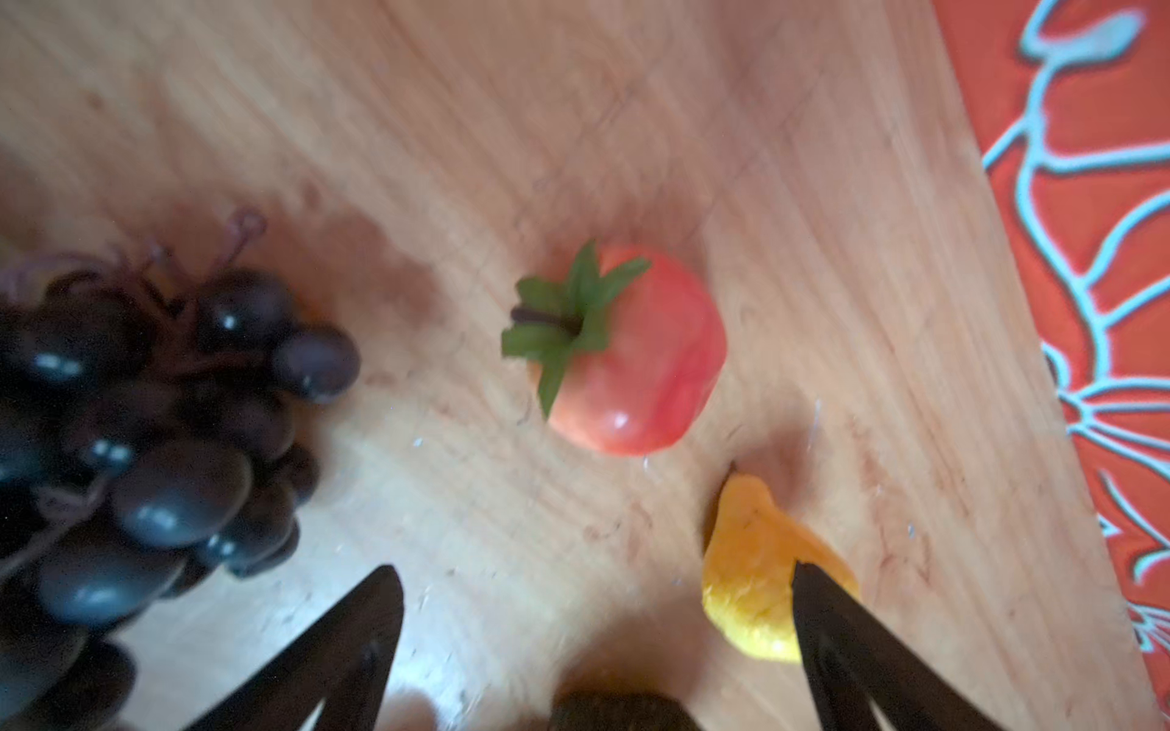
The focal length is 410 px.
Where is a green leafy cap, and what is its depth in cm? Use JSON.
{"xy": [588, 326], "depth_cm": 10.5}
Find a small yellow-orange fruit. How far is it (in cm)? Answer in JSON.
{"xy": [753, 570], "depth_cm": 14.8}
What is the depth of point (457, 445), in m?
0.143
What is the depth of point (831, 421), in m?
0.199
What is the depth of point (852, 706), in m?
0.079
